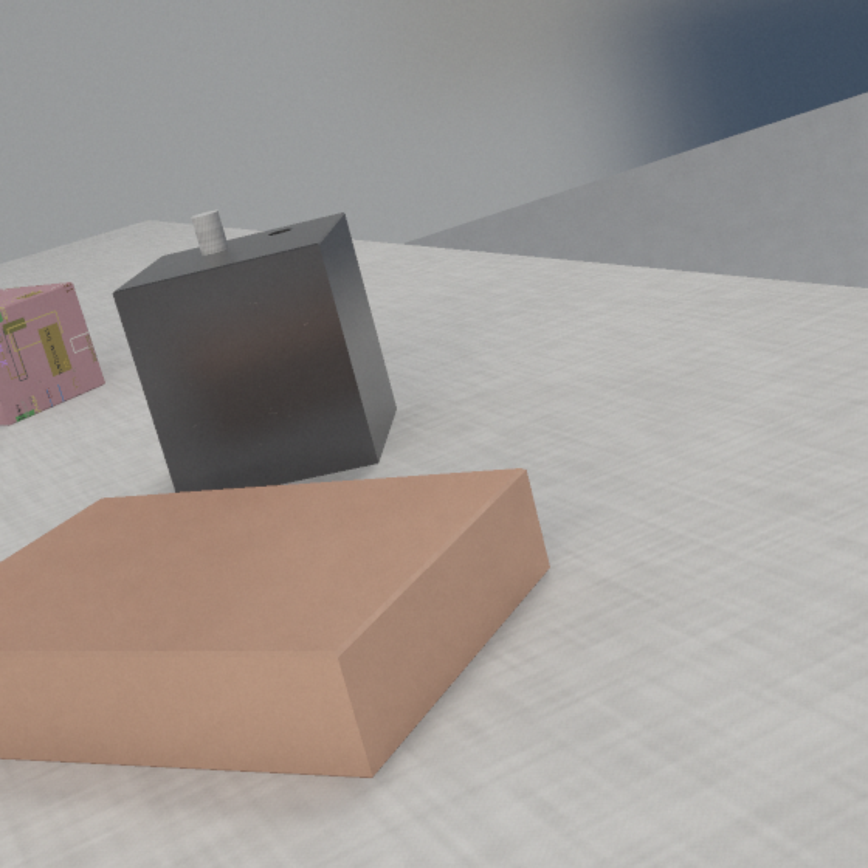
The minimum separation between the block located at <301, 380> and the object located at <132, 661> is 5.9 centimetres.
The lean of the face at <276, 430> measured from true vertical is 0 deg.
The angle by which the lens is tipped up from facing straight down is 74 deg.
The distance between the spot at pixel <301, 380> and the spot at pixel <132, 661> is 16.6 centimetres.
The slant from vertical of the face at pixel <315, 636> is 90 deg.
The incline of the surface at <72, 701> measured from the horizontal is 90 deg.
